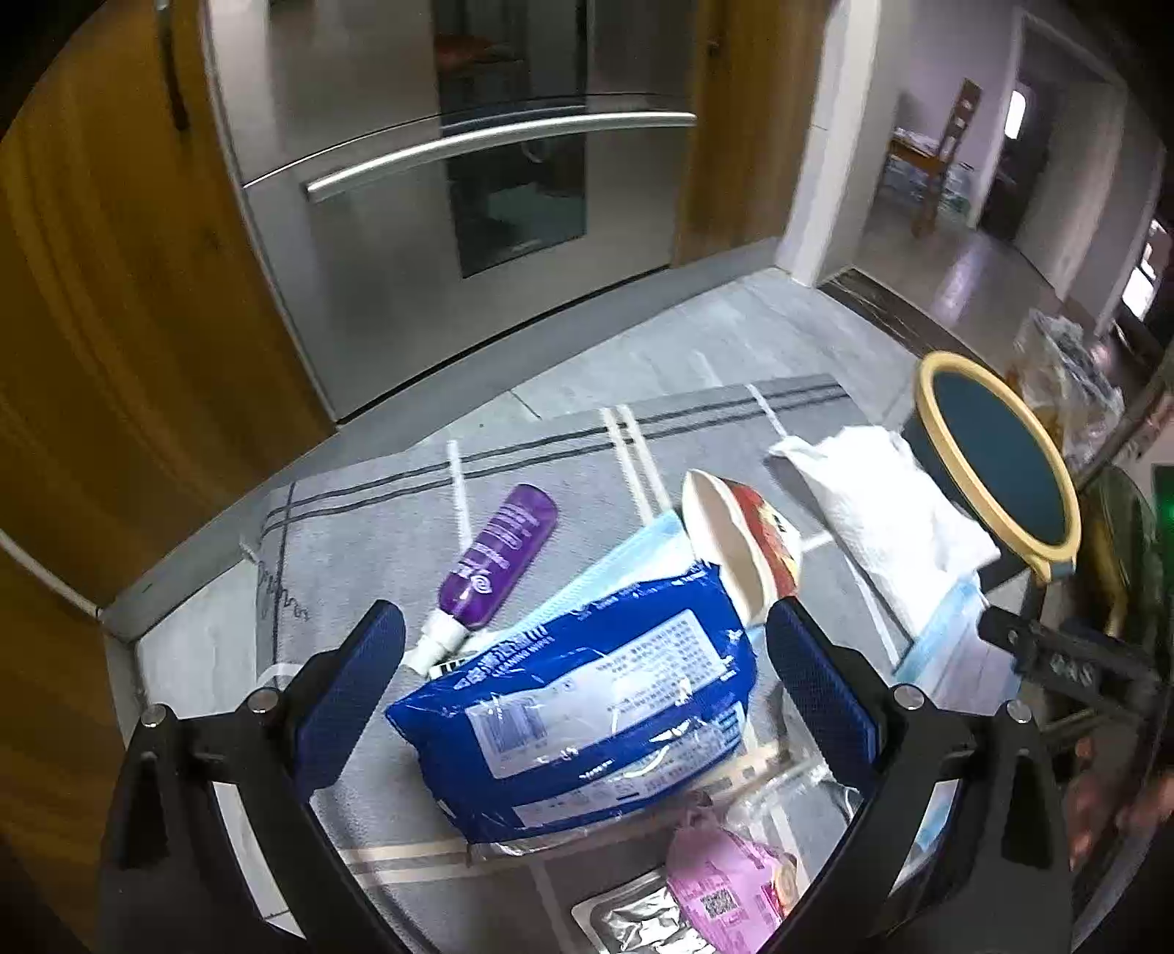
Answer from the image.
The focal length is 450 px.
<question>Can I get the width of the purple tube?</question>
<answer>around 1.4 inches</answer>
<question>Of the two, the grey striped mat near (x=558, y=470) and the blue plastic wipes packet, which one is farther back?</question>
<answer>the grey striped mat</answer>
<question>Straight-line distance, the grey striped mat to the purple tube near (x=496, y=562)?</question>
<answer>around 3.6 inches</answer>
